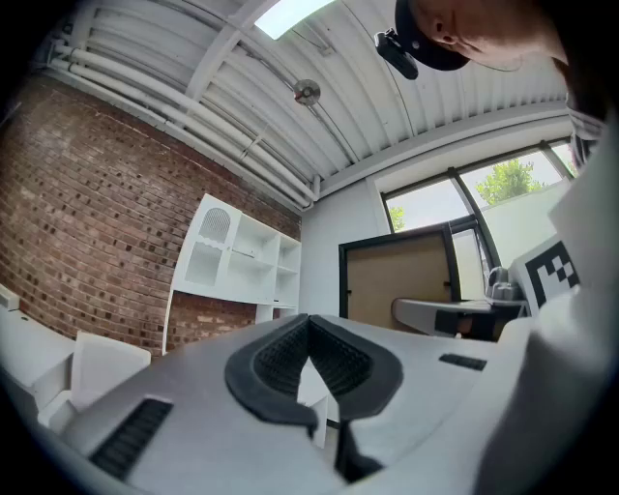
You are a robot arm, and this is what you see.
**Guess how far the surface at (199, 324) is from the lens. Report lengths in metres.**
0.891 m

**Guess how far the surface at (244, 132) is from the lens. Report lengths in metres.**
1.339 m

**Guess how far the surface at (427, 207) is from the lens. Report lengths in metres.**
1.464 m

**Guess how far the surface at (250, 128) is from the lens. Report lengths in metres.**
1.291 m

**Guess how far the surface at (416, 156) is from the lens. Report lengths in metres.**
1.366 m

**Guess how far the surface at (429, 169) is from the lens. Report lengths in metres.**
1.399 m

